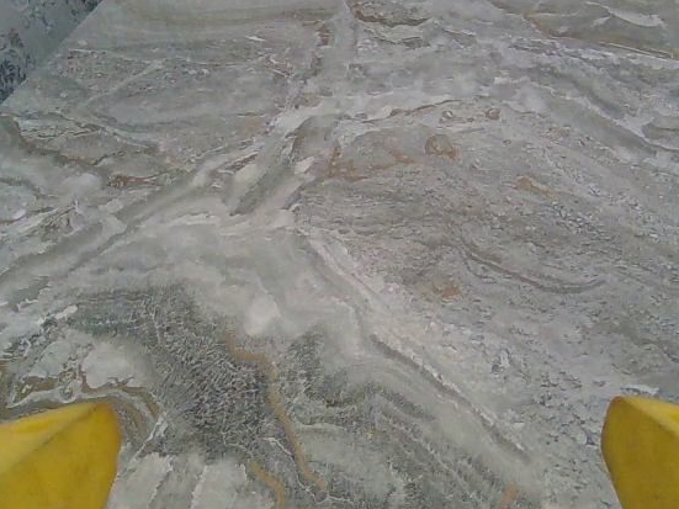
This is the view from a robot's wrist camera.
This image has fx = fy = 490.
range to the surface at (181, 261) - 0.189 meters
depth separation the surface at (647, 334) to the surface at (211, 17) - 0.144 meters
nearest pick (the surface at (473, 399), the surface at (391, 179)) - the surface at (473, 399)
